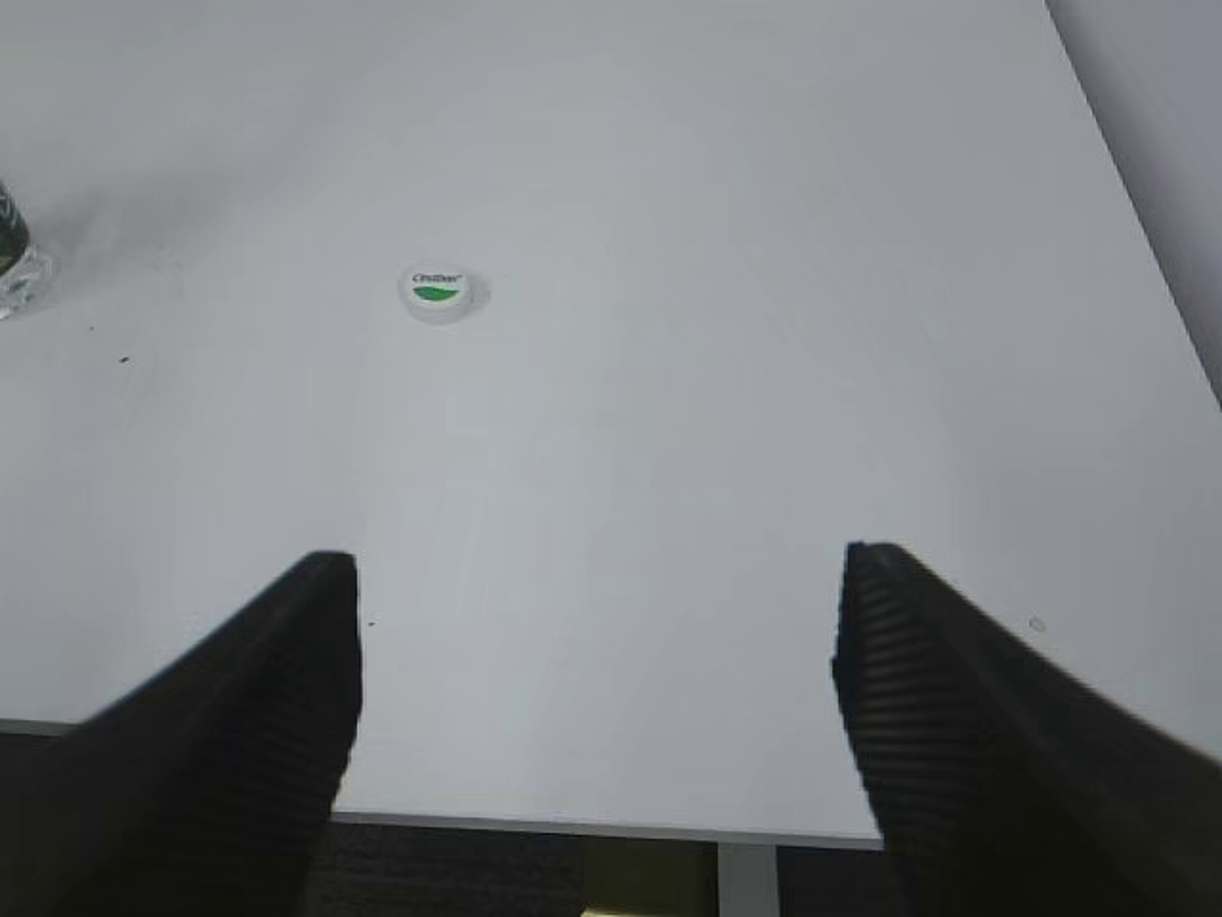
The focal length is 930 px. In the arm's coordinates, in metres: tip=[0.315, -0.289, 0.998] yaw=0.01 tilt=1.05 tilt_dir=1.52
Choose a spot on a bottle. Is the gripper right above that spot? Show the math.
Bottle: pixel (27, 266)
Where the gripper would land: (530, 911)
Error right in the picture ≈ -0.246 m
Error up in the picture ≈ 0.277 m
Picture right, in the arm's axes = (cos(yaw), sin(yaw)) = (cos(0.01), sin(0.01)) = (1.000, 0.010)
Picture up, in the arm's axes = (-sin(yaw), cos(yaw)) = (-0.010, 1.000)
Move = error right × picture right + error up × picture up = -0.246 × (1.000, 0.010) + 0.277 × (-0.010, 1.000) = (-0.249, 0.275) m
New position = tip + move = (0.315, -0.289) + (-0.249, 0.275) = (0.066, -0.014) m
Length of the move = √((-0.249)² + 0.275²) = 0.371 m
Lined up (within 0.02 m)? 0.371 ≥ 0.02, so no
